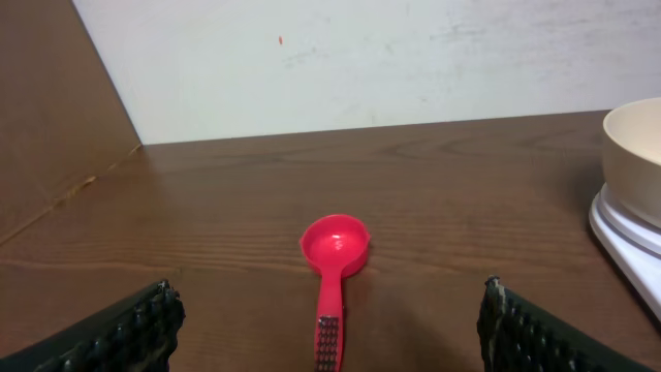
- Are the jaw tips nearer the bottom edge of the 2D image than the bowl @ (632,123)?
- Yes.
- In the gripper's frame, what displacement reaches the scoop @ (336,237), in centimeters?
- Right 0.4 centimetres, down 13.0 centimetres and forward 22.2 centimetres.
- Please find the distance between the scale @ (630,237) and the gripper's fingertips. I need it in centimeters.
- 29.4 centimetres.
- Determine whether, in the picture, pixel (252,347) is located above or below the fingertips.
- Below.
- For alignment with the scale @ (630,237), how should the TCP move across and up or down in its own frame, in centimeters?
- Right 23.9 centimetres and down 8.1 centimetres.
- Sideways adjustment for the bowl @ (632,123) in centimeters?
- Right 28.4 centimetres.
